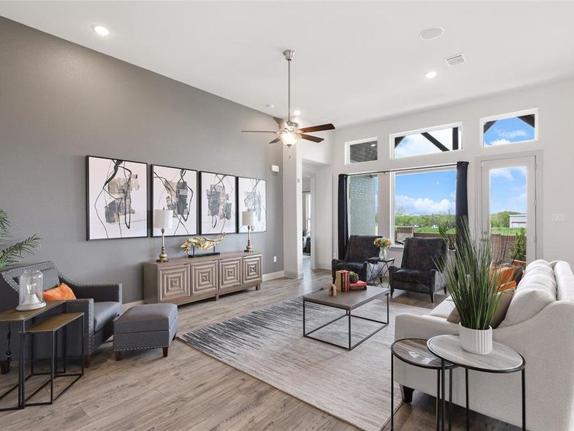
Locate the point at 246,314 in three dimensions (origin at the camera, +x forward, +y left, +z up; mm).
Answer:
(4295, 556, -1350)

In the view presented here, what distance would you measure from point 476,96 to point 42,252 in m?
6.92

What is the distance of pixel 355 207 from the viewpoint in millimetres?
7551

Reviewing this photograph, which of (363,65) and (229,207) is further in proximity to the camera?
(229,207)

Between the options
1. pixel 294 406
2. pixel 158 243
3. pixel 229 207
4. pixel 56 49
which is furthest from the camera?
pixel 229 207

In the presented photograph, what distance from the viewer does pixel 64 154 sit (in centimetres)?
378

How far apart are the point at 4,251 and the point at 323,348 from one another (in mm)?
3286

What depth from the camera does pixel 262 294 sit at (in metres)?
5.39

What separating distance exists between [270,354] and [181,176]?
3.11m

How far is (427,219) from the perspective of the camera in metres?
6.48

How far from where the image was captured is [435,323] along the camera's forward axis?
6.77 feet

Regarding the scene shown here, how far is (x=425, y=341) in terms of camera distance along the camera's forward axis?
6.50 feet

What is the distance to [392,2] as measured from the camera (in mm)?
3093

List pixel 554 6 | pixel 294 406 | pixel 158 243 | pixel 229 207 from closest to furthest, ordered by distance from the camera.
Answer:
pixel 294 406 < pixel 554 6 < pixel 158 243 < pixel 229 207

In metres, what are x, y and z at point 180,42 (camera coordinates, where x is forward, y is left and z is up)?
(3.80, 1.29, 2.10)

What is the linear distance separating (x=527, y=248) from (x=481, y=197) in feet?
3.63

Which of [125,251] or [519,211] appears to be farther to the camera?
[519,211]

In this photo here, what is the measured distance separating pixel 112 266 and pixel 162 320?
174 centimetres

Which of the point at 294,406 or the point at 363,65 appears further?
the point at 363,65

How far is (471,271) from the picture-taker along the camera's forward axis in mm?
1699

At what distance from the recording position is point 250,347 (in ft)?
10.5

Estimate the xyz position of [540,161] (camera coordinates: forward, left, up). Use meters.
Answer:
(5.14, -4.14, 0.87)

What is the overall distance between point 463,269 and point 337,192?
230 inches
